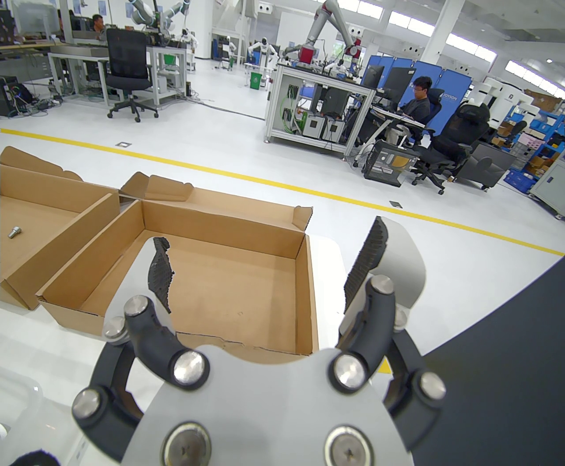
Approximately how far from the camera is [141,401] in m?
0.221

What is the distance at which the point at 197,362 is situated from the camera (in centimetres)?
5.7

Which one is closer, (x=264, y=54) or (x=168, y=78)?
(x=168, y=78)

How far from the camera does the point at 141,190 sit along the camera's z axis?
436mm

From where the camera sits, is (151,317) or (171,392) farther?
(151,317)

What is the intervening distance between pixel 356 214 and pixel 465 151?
1.854 m

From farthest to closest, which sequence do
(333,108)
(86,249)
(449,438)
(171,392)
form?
(333,108), (449,438), (86,249), (171,392)

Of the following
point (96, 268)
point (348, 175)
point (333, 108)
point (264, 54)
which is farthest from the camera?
point (264, 54)

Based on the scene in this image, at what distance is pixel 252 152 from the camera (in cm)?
242.8

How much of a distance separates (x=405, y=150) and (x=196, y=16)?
21.317 ft

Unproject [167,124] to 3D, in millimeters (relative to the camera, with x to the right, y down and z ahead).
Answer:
(-1292, -1249, 2597)

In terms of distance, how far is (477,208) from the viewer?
8.153 feet

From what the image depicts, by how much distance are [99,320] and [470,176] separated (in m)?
4.256

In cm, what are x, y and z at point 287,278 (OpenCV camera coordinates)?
(2.6, 9.6, 38.4)

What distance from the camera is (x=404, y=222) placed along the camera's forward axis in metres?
1.910

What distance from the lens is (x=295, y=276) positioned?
391mm

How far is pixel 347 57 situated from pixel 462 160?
77.14 inches

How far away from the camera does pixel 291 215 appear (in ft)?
1.996

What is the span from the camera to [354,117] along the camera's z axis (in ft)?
8.679

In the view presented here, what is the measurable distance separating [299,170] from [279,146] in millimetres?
605

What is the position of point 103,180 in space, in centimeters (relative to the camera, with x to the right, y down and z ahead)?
(-130.9, -34.7, 161.7)

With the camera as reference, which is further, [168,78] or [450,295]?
[168,78]

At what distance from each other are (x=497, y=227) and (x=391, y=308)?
10.871ft
